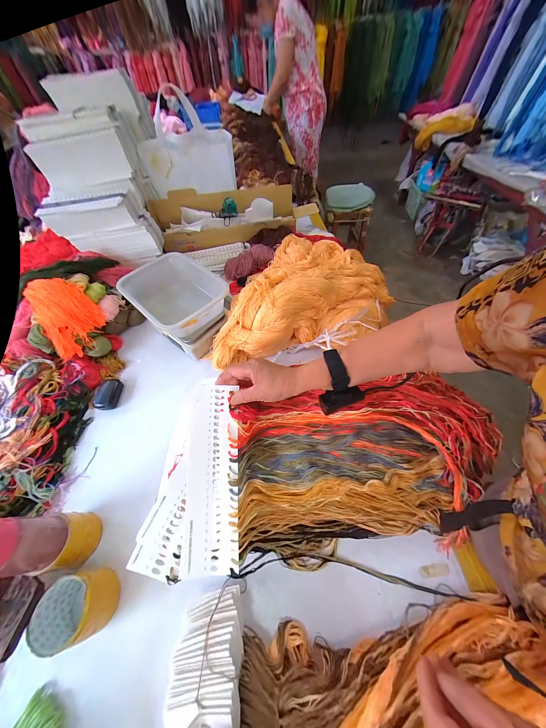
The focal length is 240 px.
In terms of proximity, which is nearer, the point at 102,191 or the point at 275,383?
the point at 275,383

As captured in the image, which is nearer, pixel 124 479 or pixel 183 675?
pixel 183 675

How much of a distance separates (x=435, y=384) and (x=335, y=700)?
46.8 cm

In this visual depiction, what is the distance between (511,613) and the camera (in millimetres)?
341

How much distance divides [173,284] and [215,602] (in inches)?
29.16

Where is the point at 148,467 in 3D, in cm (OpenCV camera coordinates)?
(-27.8, 23.3, 53.4)

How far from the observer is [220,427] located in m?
0.394

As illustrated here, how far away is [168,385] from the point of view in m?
0.622

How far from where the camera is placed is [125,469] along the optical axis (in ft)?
1.717

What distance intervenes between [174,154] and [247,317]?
2.144 feet

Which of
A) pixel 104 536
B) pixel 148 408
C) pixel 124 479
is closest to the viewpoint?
pixel 104 536

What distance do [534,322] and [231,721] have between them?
0.482 m

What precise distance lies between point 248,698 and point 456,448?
434 mm

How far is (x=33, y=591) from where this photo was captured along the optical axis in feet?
1.119

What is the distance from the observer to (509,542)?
28.3 cm

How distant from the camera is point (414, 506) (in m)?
0.386

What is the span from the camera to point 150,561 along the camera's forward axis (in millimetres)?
370

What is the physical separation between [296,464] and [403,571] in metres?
0.252

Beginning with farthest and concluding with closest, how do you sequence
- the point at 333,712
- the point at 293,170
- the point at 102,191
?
the point at 293,170, the point at 102,191, the point at 333,712

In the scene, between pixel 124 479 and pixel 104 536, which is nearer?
pixel 104 536

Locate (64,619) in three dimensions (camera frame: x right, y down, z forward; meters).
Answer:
(-0.329, 0.403, 0.375)

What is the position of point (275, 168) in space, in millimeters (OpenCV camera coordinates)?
(12, -962, 1172)

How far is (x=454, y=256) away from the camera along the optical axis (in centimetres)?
207.2
